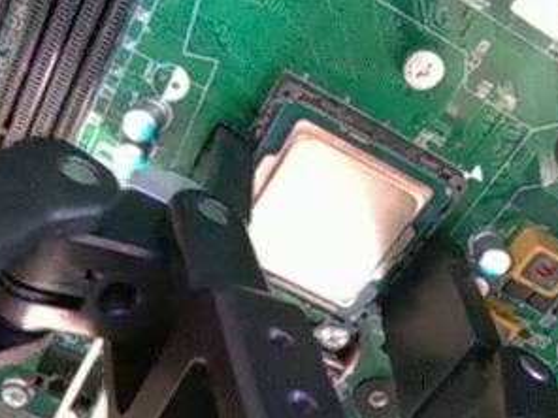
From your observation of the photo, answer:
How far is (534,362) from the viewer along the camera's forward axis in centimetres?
12.1

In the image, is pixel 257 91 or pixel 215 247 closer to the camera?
pixel 215 247

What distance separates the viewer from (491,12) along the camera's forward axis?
0.448 feet

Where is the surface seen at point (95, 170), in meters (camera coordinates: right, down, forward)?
(-0.026, -0.005, 0.106)

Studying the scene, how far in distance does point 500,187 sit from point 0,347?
0.329 feet

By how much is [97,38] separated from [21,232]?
0.059 m

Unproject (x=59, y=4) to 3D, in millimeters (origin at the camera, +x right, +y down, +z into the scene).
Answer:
(-39, -36, 136)

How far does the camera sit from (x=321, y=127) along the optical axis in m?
0.143

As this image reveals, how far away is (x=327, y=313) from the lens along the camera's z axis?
0.164 metres

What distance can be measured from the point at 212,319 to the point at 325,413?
18 mm

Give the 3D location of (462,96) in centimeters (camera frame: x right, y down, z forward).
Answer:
(3.5, -2.1, 14.4)

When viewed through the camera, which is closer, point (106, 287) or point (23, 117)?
point (106, 287)

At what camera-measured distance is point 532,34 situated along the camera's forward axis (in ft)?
0.454

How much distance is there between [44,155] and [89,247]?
0.049 feet

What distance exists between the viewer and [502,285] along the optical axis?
0.159 m

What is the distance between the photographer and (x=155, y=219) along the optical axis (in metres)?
0.110

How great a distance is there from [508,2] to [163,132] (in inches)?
2.72

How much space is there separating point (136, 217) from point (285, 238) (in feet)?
0.159

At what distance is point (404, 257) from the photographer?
6.05 inches

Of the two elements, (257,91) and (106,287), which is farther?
(257,91)

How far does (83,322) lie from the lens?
0.105m
